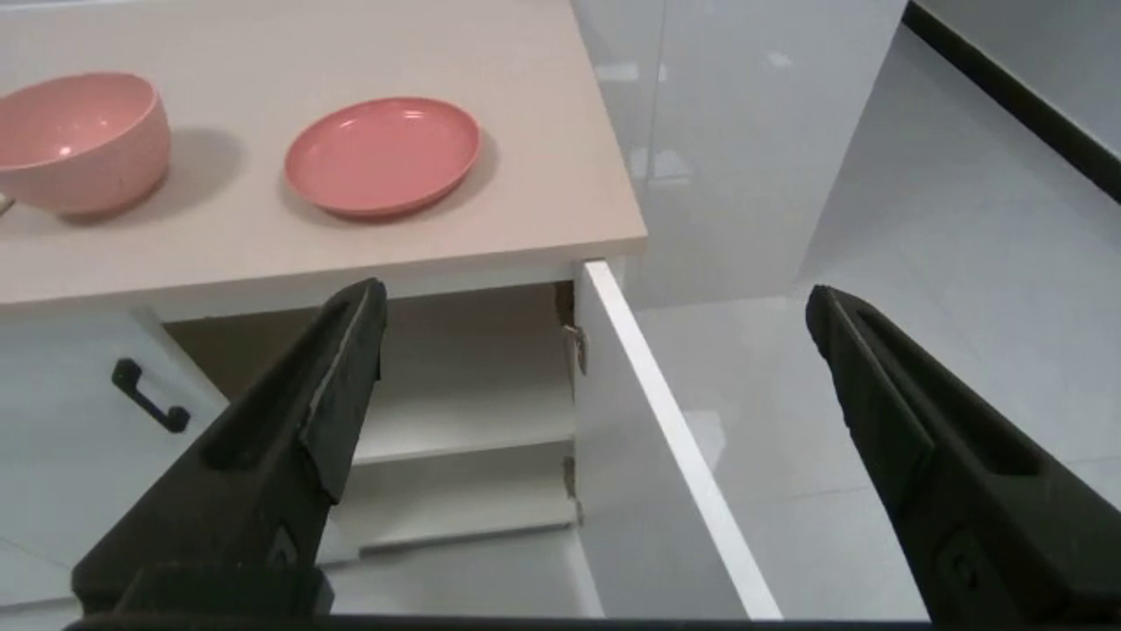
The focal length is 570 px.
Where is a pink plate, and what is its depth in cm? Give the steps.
Position in the image: (382, 156)
Opposite edges: (286, 157), (475, 157)
Span in the image = 475 - 286 = 189 px
Physical span ≈ 16.8 cm
Depth = focal length × physical span / span in the image = 570 × 16.8 / 189 = 50.7 cm
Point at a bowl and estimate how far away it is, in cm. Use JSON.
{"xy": [83, 123], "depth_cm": 51.4}
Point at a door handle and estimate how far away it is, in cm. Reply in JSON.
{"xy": [172, 419], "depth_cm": 56.6}
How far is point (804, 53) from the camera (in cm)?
101.6
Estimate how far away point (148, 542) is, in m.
0.065
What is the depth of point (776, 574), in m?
1.050
